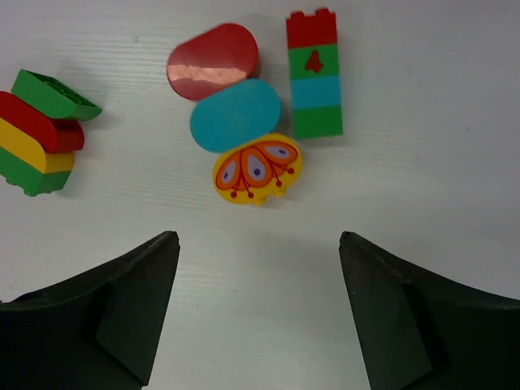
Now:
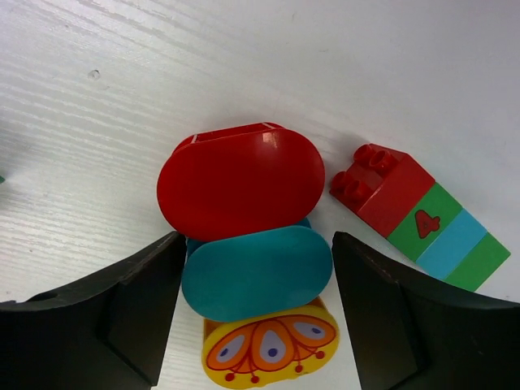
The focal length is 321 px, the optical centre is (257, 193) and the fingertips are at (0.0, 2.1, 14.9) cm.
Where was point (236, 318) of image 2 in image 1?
[227, 149]
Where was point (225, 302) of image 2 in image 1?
[217, 137]
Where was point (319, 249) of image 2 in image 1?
[268, 91]
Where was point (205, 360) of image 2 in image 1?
[215, 182]
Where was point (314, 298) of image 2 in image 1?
[274, 127]
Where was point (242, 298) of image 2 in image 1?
[227, 133]
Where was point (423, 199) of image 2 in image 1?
[323, 46]
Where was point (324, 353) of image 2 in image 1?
[293, 169]
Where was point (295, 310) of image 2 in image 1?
[264, 138]
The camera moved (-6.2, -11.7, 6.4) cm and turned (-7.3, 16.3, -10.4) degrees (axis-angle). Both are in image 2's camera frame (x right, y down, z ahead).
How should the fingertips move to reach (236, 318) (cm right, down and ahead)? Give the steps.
Same point in image 1: (227, 149)
Lens distortion: small
Without the rotation = (227, 149) rotated by (7.3, -16.3, 10.4) degrees = (141, 88)
Shift in y = 88 - 318 = -230 px
Pixels from centre = 88 - 193 = -105 px
Depth = (focal length * move down - pixels from centre * move ahead) / shift = (321 * (-11.7) - (-105) * 6.4) / (-230) = (-3755.7 - (-672)) / (-230) = -3083.7 / (-230) = 13.4 cm
Right of the camera = (x - centre x) * depth / focal length = (236 - 257) * 13.4 / 321 = -0.9 cm
Down from the camera = (y - centre y) * depth / focal length = (318 - 193) * 13.4 / 321 = 5.2 cm
Offset = (right, down, depth) - fingertips = (-0.9, 5.2, 13.4) - (0.0, 2.1, 14.9) = (-0.9, 3.1, -1.5) cm
If I closed now, would that point be between the fingertips? maybe
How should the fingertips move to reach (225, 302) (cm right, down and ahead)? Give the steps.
Same point in image 1: (217, 137)
Lens distortion: small
Without the rotation = (217, 137) rotated by (7.3, -16.3, 10.4) degrees = (132, 71)
Shift in y = 71 - 302 = -231 px
Pixels from centre = 71 - 193 = -122 px
Depth = (focal length * move down - pixels from centre * move ahead) / shift = (321 * (-11.7) - (-122) * 6.4) / (-231) = (-3755.7 - (-780.8)) / (-231) = -2974.9 / (-231) = 12.9 cm
Right of the camera = (x - centre x) * depth / focal length = (225 - 257) * 12.9 / 321 = -1.3 cm
Down from the camera = (y - centre y) * depth / focal length = (302 - 193) * 12.9 / 321 = 4.4 cm
Offset = (right, down, depth) - fingertips = (-1.3, 4.4, 12.9) - (0.0, 2.1, 14.9) = (-1.3, 2.3, -2.0) cm
If I closed now, would that point be between the fingertips? maybe
